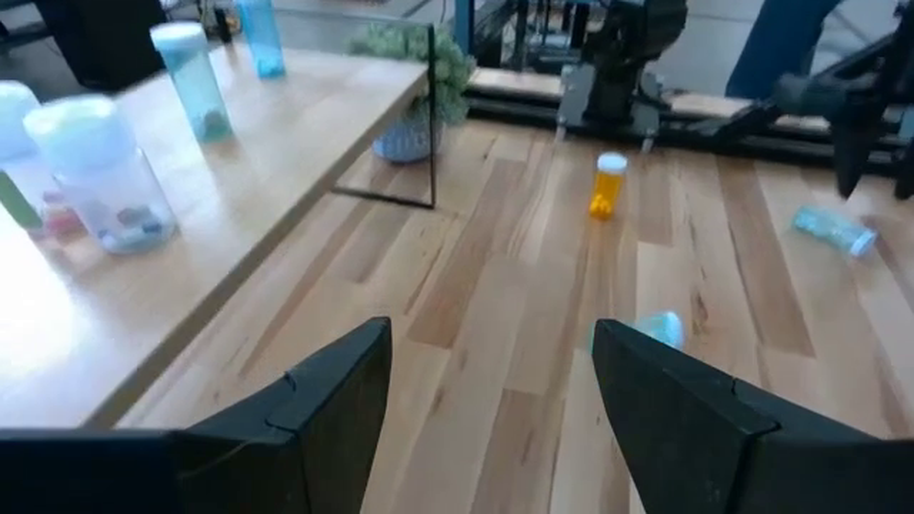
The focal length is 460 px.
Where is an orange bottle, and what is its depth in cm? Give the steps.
Location: (610, 163)
Opposite edges: (602, 219), (614, 153)
Span in the image = √((614 − 602)² + (219 − 153)²) = 67 px
Real span ≈ 6.6 cm
Depth = focal length × real span / span in the image = 460 × 6.6 / 67 = 45.3 cm
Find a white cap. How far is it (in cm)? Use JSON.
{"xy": [179, 34], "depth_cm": 25.6}
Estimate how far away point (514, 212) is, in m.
0.478
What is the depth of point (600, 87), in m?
0.570
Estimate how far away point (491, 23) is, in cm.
201.4
